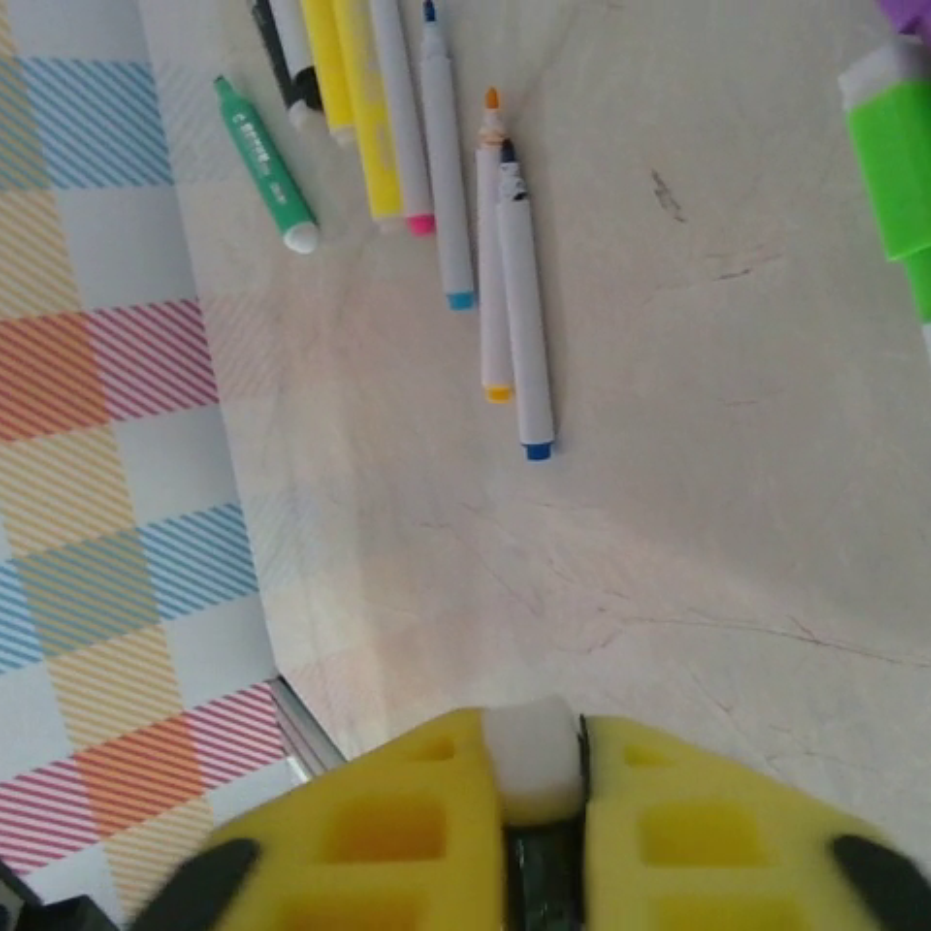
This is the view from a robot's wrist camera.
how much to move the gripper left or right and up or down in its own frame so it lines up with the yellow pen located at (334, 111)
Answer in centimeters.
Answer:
7.1 cm left, 6.7 cm up
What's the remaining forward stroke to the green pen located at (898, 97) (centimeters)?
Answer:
~5.7 cm
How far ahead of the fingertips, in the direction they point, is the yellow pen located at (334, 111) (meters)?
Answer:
~0.224 m
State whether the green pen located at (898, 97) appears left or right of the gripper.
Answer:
right
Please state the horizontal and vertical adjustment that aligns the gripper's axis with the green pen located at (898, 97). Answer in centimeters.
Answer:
5.3 cm right, 7.2 cm up
